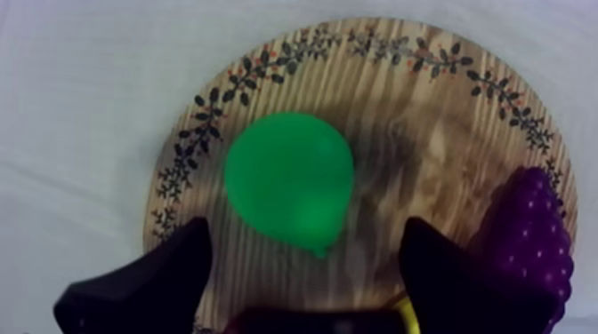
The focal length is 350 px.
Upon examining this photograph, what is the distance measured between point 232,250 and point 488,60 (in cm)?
21.6

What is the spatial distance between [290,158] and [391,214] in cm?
9.5

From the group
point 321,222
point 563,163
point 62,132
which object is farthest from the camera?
point 62,132

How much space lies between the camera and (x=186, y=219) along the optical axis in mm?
223

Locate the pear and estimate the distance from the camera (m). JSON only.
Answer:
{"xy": [289, 186], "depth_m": 0.165}

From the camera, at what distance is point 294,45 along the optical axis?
0.206m

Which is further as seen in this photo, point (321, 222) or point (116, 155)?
point (116, 155)

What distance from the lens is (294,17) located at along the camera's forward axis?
21.3cm

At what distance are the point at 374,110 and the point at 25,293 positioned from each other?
365mm

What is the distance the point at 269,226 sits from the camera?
17.5 cm

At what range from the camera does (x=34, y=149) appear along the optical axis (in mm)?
231

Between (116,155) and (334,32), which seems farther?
(116,155)

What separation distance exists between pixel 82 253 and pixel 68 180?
0.202ft

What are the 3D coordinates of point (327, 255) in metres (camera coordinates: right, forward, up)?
(0.019, 0.228, -0.058)

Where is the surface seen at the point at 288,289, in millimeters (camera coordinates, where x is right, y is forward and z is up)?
(-7, 231, -84)

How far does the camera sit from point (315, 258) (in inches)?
9.00

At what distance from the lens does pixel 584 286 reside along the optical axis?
217 millimetres

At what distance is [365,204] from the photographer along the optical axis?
223 millimetres
